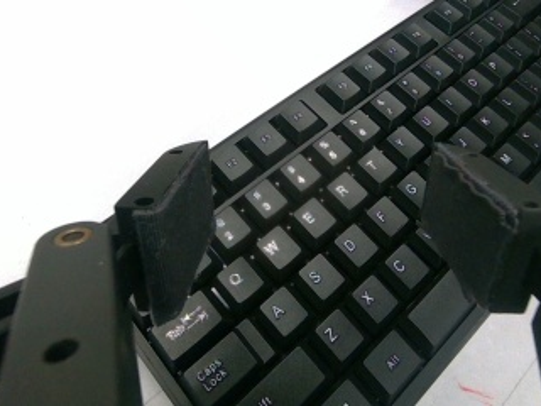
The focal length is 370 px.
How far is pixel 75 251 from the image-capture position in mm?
73

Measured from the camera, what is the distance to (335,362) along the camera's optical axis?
0.414 ft

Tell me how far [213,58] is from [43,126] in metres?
0.095

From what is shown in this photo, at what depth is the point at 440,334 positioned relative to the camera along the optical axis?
0.427 feet

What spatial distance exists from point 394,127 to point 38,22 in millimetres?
212

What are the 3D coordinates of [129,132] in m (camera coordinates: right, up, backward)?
(-0.070, 0.035, -0.188)

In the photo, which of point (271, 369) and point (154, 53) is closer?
point (271, 369)

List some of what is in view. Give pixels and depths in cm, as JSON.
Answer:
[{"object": "letter keys", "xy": [316, 220], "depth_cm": 14.6}]

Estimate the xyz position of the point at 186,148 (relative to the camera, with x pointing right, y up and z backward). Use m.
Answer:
(-0.023, 0.015, -0.105)

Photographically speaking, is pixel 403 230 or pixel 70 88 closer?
pixel 403 230

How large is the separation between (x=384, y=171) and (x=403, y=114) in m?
0.034

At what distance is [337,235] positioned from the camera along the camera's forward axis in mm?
147

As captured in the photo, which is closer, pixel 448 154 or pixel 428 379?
pixel 448 154

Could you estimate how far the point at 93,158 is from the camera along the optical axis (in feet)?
0.595

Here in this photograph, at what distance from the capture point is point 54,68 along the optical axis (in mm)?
206

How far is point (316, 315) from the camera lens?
5.29 inches

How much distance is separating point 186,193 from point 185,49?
151mm

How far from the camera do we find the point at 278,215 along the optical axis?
0.485ft
